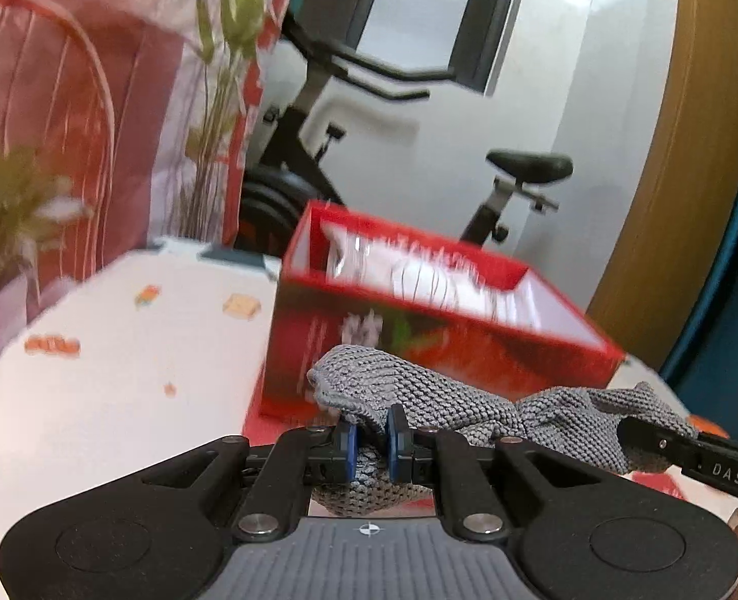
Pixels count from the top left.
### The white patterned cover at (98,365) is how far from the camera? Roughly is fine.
The camera is 265 millimeters from the white patterned cover at (98,365).

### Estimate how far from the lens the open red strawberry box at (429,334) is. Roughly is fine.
Its depth is about 256 millimeters.

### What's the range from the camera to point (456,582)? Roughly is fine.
Maybe 42 millimeters.

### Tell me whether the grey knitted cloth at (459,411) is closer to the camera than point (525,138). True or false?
True

